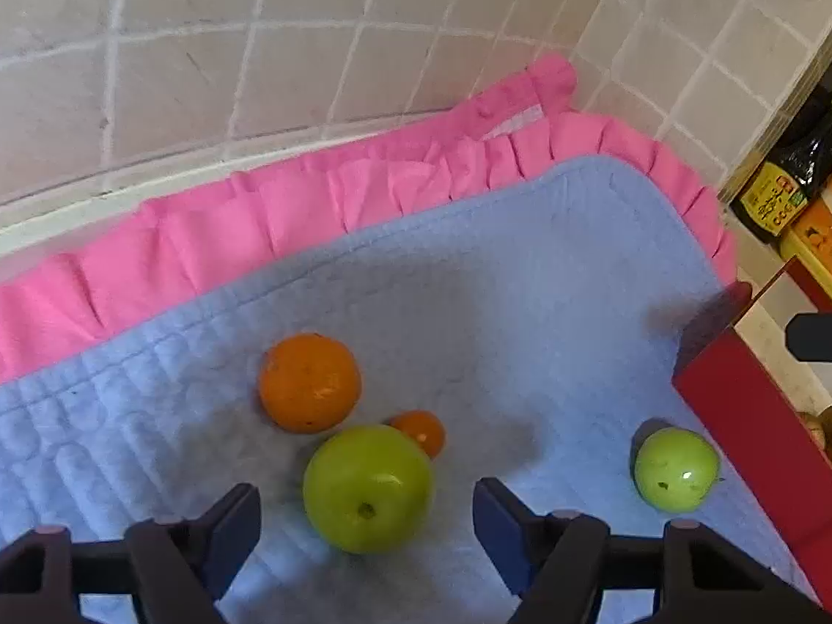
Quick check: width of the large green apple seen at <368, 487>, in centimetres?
4.7 centimetres.
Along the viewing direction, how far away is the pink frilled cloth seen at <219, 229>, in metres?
0.262 metres.
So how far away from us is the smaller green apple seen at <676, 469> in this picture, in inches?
9.8 inches.
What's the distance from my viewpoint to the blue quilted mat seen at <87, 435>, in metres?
0.191 metres.
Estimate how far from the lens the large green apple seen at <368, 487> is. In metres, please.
0.183 metres.
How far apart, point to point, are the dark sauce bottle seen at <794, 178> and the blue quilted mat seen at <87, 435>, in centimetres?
77.4 centimetres.
